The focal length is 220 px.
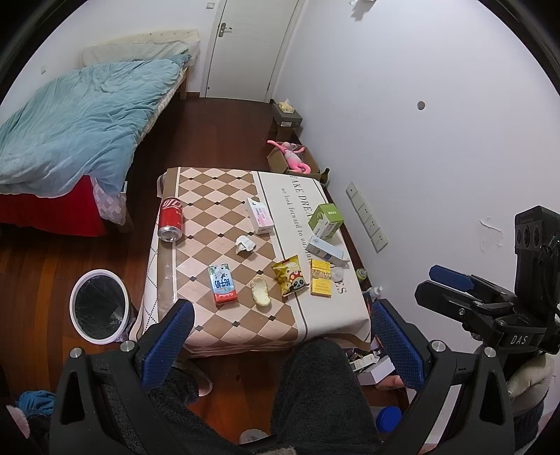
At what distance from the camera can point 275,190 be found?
2.392ft

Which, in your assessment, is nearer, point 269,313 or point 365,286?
point 269,313

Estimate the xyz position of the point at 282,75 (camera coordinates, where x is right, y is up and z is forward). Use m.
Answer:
(-0.010, 1.980, 2.074)

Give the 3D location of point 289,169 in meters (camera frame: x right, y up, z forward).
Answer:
(0.039, 0.438, 1.313)

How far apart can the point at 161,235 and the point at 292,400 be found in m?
0.490

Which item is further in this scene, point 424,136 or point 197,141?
point 197,141

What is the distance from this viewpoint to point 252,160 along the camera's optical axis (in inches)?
60.74

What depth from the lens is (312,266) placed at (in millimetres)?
570

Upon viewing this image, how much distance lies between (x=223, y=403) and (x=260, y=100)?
301.6cm

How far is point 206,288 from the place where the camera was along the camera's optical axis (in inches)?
18.29

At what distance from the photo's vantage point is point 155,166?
1229 millimetres

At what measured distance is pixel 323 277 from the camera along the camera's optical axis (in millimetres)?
558

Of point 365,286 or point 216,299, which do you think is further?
point 365,286

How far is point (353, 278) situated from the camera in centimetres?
60.1

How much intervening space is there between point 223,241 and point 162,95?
1.164 metres

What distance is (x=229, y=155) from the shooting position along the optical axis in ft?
4.943

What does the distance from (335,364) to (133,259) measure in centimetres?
95.9
